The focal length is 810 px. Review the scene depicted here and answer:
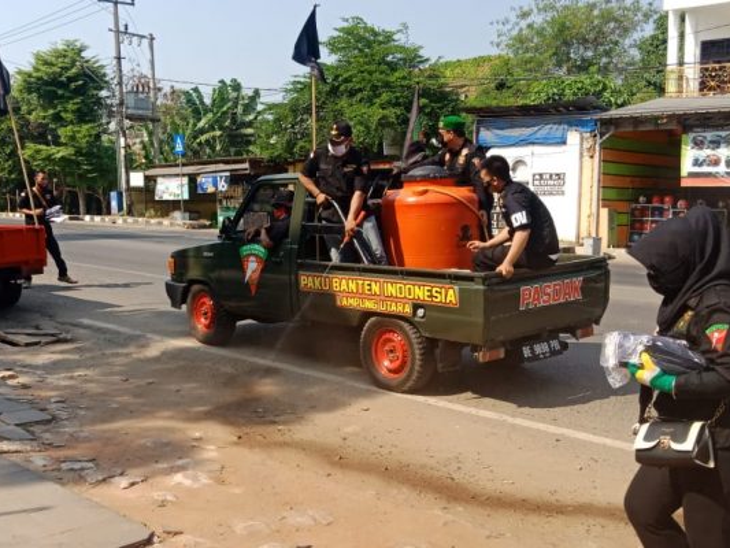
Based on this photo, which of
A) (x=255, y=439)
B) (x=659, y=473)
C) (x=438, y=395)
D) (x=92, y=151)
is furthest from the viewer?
(x=92, y=151)

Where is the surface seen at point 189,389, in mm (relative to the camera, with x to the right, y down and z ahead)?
(-1466, 967, 6705)

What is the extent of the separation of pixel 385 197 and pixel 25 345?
4.25 m

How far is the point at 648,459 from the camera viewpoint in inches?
108

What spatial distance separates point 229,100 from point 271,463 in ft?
116

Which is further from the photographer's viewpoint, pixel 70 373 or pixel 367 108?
pixel 367 108

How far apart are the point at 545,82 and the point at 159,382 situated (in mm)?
24986

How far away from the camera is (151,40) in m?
39.7

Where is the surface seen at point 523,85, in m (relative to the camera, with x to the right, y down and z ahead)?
(6.66, -7.92, 34.59)

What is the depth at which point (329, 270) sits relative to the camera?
6.94 m

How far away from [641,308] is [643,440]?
8364 mm

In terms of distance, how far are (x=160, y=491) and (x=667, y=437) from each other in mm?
2784

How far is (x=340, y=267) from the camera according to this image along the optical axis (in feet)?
22.5

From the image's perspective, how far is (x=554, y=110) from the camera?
72.6 feet

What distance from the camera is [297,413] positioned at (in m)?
6.09

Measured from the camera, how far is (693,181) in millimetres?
20284

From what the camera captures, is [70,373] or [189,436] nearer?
[189,436]

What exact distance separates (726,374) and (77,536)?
9.27 ft

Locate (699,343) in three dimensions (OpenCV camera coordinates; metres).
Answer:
(1.10, 0.23, 2.75)

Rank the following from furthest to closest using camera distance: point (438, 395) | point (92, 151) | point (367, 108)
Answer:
point (92, 151), point (367, 108), point (438, 395)

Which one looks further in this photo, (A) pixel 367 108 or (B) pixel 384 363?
(A) pixel 367 108

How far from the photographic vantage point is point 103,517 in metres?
3.91

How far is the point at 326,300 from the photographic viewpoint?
7008mm
